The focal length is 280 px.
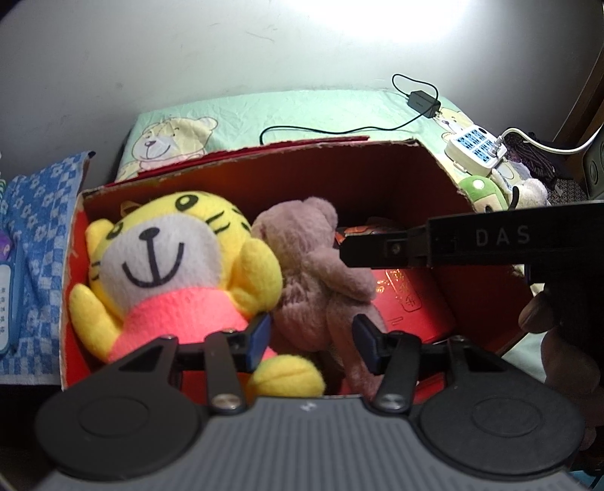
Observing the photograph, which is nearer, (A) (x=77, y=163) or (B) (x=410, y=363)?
(B) (x=410, y=363)

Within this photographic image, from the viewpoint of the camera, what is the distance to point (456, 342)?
0.286 feet

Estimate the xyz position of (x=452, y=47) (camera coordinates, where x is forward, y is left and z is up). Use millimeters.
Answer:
(514, -365, 526)

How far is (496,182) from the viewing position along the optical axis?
1.366ft

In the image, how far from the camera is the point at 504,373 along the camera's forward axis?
6.2cm

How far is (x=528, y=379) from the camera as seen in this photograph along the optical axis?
0.184ft

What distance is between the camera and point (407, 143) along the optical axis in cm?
23.4

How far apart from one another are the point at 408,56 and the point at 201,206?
0.644m

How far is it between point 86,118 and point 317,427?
0.661 m

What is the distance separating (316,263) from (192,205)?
0.084 m

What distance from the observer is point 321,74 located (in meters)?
0.526

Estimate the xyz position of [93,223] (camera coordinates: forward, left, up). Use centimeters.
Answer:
(15.7, 15.6, 2.0)

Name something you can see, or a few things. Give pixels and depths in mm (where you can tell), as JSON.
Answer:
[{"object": "white power strip", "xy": [474, 147], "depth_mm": 444}, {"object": "red cardboard box", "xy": [434, 195], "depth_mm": 233}, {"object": "red gift box", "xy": [412, 306], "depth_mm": 231}, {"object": "black charger", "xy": [423, 102], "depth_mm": 530}, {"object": "blue towel", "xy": [38, 226]}, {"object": "green plush", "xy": [481, 192], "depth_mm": 299}]

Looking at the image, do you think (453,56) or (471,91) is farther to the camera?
(471,91)

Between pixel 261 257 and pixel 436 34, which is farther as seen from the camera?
pixel 436 34

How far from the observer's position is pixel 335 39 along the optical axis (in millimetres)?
460

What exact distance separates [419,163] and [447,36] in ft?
1.861

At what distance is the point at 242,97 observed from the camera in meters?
0.499
